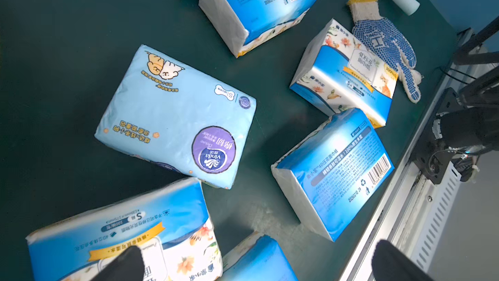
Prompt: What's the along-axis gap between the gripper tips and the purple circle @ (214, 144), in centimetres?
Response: 13.0 centimetres.

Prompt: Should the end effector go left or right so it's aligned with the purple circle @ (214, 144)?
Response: Left.

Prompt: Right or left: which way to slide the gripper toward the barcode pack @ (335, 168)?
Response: Right.

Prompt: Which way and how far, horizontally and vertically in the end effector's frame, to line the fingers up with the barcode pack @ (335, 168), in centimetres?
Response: Right by 8.9 centimetres; down by 8.7 centimetres.

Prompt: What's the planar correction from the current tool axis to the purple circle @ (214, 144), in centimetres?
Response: Left by 4.4 centimetres; down by 4.5 centimetres.

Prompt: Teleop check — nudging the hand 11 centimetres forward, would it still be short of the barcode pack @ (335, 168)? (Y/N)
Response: Y.

